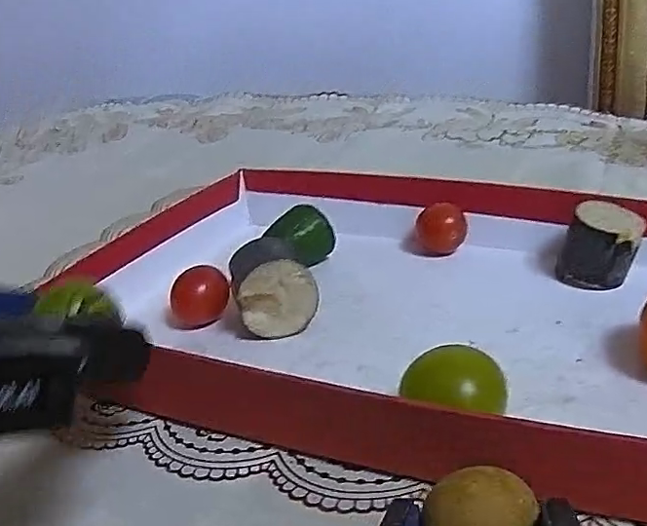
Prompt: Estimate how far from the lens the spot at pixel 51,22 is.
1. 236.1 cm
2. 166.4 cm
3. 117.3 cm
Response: 3

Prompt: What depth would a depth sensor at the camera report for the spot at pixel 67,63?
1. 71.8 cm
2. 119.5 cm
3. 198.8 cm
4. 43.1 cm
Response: 2

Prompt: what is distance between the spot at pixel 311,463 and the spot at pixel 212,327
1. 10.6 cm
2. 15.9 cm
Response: 1

